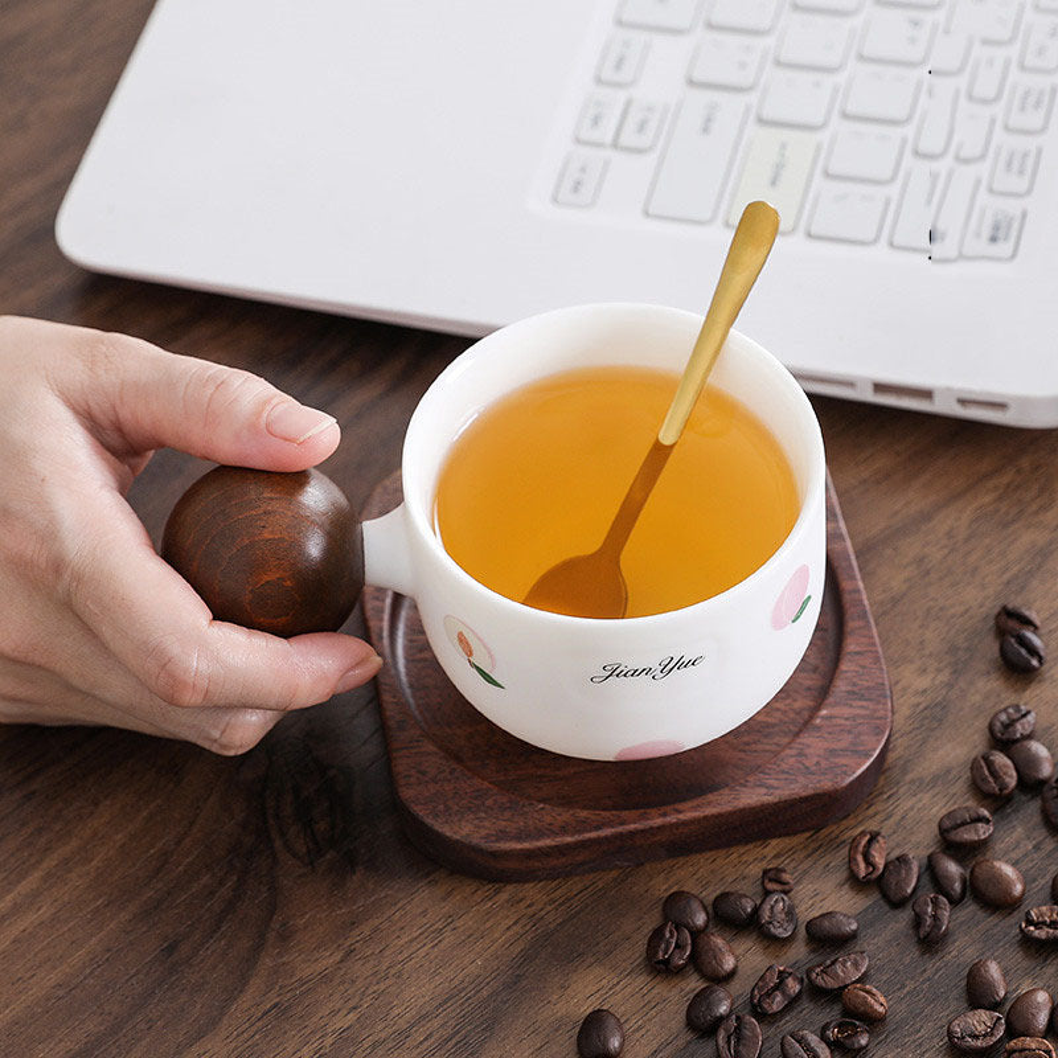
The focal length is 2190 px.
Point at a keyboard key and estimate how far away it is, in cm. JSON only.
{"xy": [697, 158], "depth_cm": 62.6}
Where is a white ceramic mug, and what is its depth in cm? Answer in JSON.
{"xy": [586, 653], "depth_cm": 46.9}
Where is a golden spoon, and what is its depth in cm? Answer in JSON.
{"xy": [602, 564], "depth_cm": 51.2}
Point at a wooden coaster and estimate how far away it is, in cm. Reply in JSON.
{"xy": [630, 799], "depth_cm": 52.0}
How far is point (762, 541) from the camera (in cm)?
50.2
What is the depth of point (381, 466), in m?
0.602
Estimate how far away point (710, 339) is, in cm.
50.0
